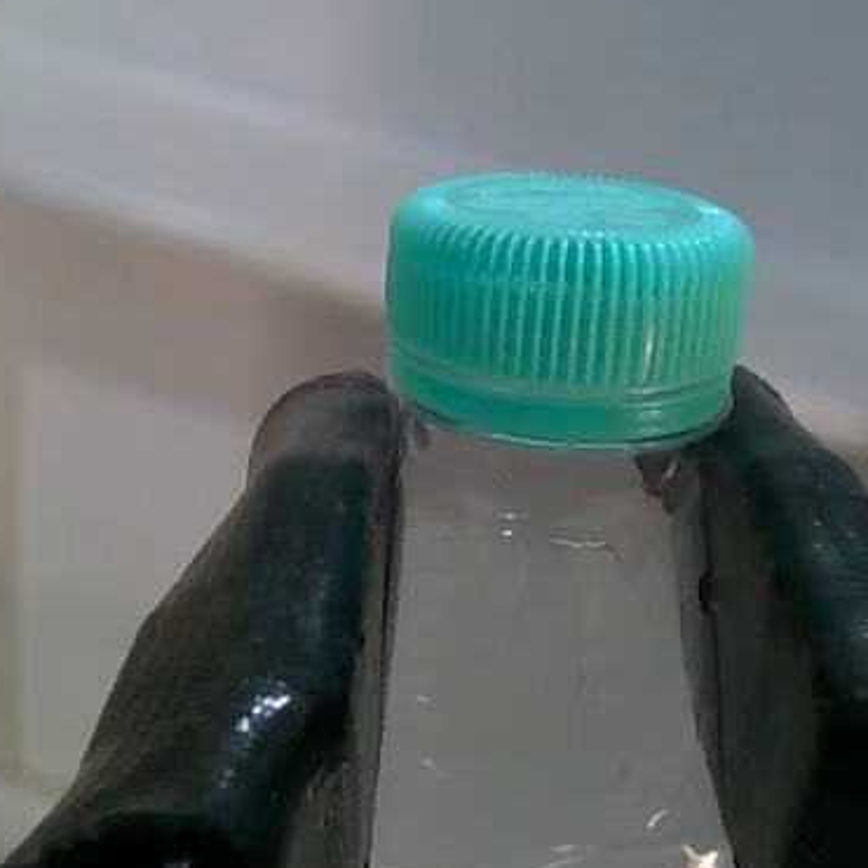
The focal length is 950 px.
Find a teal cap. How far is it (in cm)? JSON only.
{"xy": [566, 301], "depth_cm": 7.3}
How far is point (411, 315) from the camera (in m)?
0.080
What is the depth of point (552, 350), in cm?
7.4
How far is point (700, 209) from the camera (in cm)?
8.4
